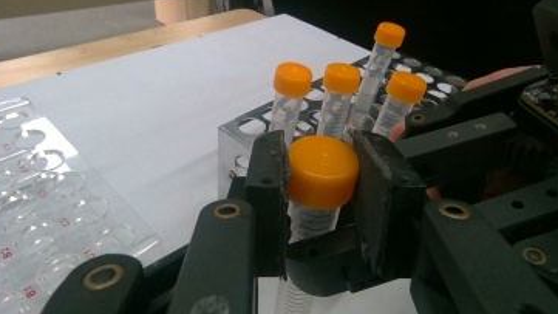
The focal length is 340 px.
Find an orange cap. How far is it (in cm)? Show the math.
Position in the image: (323, 164)
Edges: (291, 171), (358, 174)
Apparent size = √((358 - 291)² + (174 - 171)²) = 67 px
Physical size ≈ 1.8 cm
Distance from the camera = focal length · physical size / apparent size = 340 · 1.8 / 67 = 9.1 cm
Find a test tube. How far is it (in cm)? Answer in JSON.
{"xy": [292, 81], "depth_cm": 18.2}
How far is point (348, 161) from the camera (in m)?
0.09
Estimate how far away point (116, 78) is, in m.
0.39
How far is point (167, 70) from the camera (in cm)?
41.5
